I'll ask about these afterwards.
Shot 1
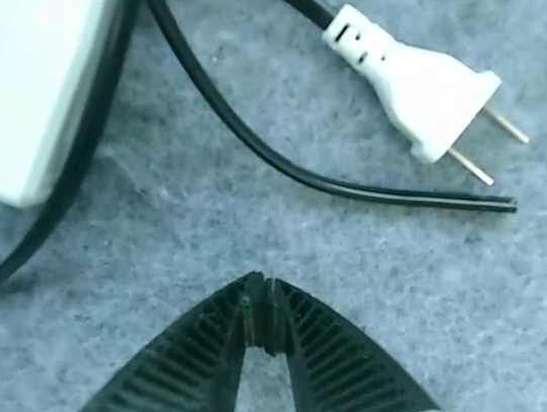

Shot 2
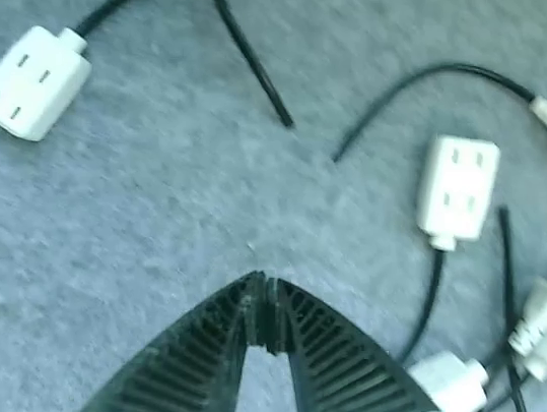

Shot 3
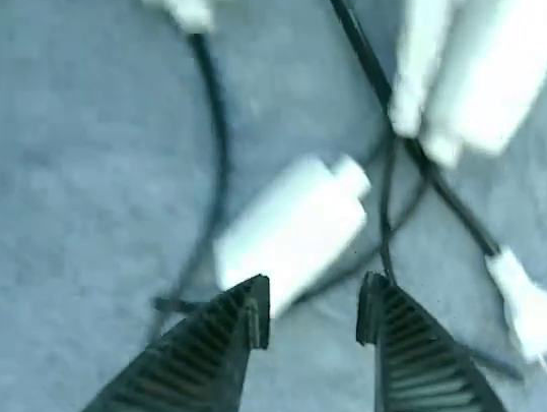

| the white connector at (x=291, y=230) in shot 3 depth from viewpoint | 15 centimetres |
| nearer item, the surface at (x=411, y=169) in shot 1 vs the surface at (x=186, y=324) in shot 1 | The surface at (x=186, y=324) in shot 1 |
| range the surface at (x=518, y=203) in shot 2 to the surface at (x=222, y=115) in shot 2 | 16 centimetres |
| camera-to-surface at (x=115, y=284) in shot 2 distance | 25 centimetres |
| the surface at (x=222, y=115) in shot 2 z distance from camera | 24 centimetres |
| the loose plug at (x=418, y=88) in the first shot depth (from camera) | 11 centimetres |
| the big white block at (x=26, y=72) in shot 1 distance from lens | 10 centimetres |
